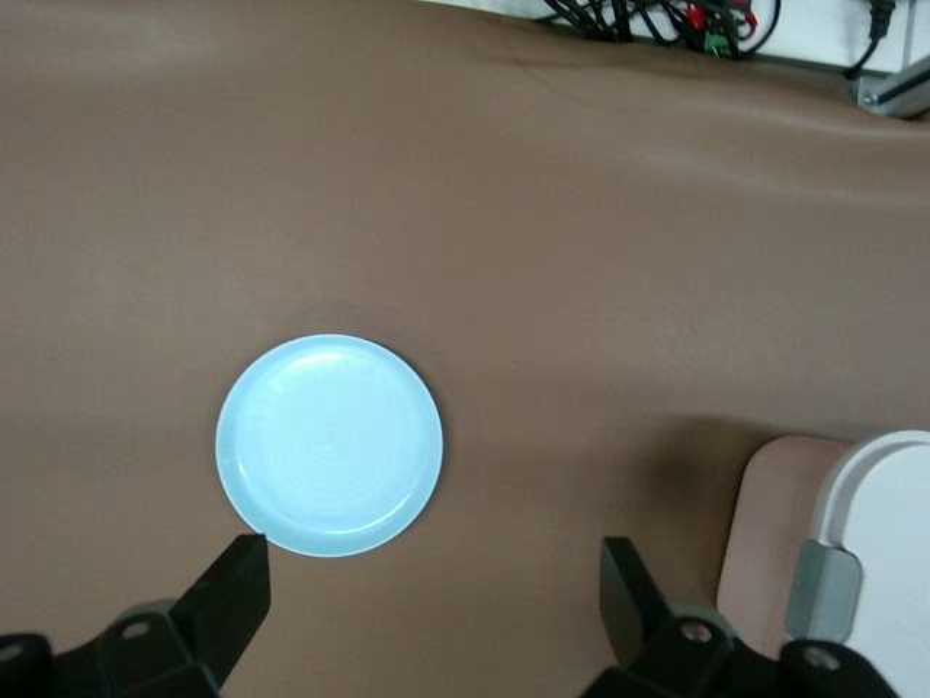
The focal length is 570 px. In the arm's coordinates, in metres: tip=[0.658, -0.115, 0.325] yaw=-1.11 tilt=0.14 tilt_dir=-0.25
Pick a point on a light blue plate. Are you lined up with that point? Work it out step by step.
Light blue plate: at (330, 429)
Going straight down, the gripper lands at: (424, 436)
Gap right in the image ≈ -0.080 m
Gap up in the image ≈ 0.007 m
Image right, in the arm's axes = (cos(yaw), sin(yaw)) = (cos(-1.11), sin(-1.11)) = (0.445, -0.896)
Image up, in the arm's axes = (-sin(yaw), cos(yaw)) = (0.896, 0.445)
Move = gap right × image right + gap up × image up = -0.080 × (0.445, -0.896) + 0.007 × (0.896, 0.445) = (-0.029, 0.075) m
New position = tip + move = (0.658, -0.115) + (-0.029, 0.075) = (0.629, -0.040) m
Length of the move = √((-0.029)² + 0.075²) = 0.080 m
Lined up (within 0.02 m)? 0.080 ≥ 0.02, so no
